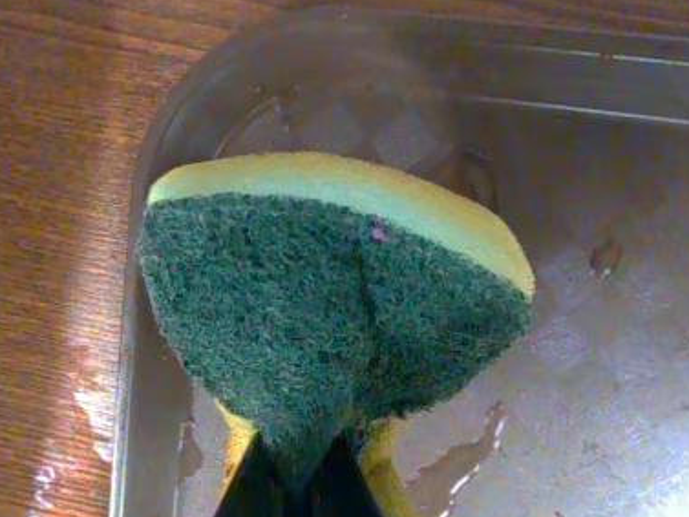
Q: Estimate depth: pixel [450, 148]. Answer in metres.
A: 0.147 m
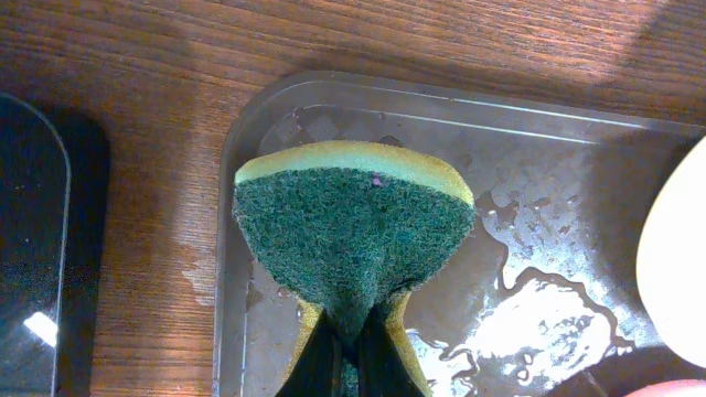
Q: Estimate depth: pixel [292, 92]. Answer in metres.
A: 0.162 m
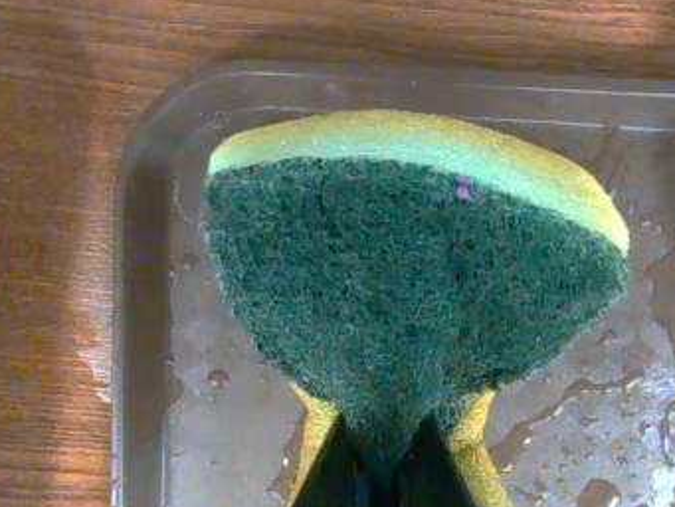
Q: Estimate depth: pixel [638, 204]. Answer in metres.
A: 0.224 m
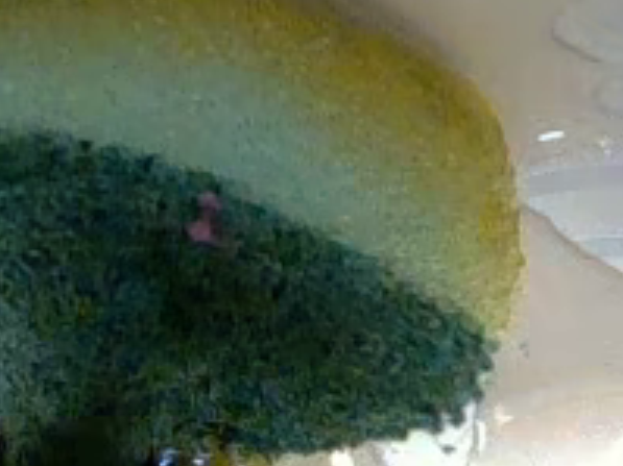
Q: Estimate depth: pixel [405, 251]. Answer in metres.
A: 0.082 m
